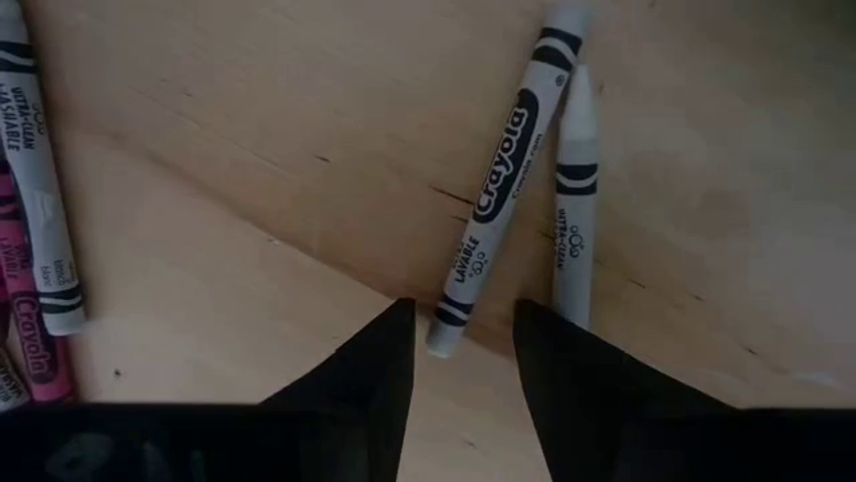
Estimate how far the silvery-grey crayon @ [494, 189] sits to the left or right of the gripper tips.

Right by 0.3 cm.

